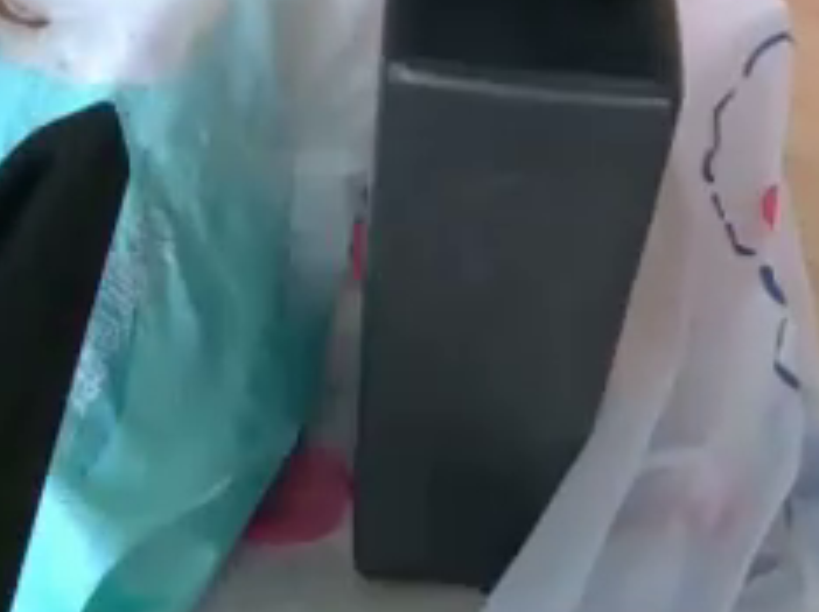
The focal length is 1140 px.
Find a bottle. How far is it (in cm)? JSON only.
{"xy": [512, 253], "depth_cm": 13.3}
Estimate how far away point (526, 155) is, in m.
0.12
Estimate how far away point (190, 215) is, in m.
0.15
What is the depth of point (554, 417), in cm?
15.1
